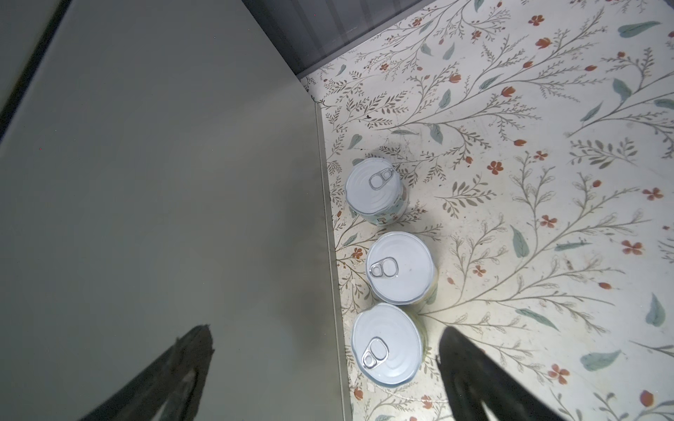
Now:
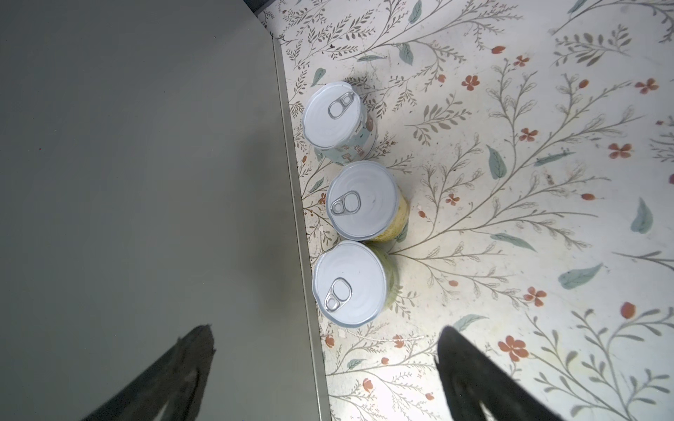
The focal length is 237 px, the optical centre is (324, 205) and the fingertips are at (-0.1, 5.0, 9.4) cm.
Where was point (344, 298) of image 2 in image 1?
[381, 358]
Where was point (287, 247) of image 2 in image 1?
[320, 296]
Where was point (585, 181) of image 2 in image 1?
[601, 271]
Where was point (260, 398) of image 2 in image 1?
out of view
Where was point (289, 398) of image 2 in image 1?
out of view
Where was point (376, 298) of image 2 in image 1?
[411, 361]
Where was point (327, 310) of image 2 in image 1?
[364, 367]
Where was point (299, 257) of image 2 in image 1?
[332, 307]
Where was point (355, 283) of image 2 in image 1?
[392, 344]
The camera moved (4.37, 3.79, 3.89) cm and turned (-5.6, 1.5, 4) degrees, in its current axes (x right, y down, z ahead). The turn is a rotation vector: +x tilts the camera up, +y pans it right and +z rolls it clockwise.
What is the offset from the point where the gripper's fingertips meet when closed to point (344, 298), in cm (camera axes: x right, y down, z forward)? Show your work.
Same point in image 1: (381, 358)
Lens distortion: small
Corrected for the turn = (381, 358) rotated by (5.6, -1.5, -4) degrees = (381, 322)
Shift in x = 381 - 344 = 37 px
Pixels from centre = 381 - 324 = 57 px
Depth = (focal length · move right - pixels from centre · move ahead) / shift = (237 · 4.37 - 57 · 3.89) / 37 = (1035.69 - 221.73) / 37 = 813.96 / 37 = 22.0 cm
Right of the camera ≈ 1.9 cm
Down from the camera ≈ 8.2 cm
From the fingertips = (right, down, depth) - fingertips = (1.9, 8.2, 22.0) - (-0.1, 5.0, 9.4) = (2.0, 3.2, 12.6) cm
Is that point where the fingertips would close? no
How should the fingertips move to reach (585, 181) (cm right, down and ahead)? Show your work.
Same point in image 1: (601, 271)
Lens distortion: small, but non-square pixels can throw off triangulation
Depth ≈ 20.4 cm
Right of the camera ≈ 22.5 cm
Down from the camera ≈ -1.9 cm
From the fingertips = (right, down, depth) - fingertips = (22.5, -1.9, 20.4) - (-0.1, 5.0, 9.4) = (22.6, -6.9, 11.0) cm
Is that point where the fingertips would close? no
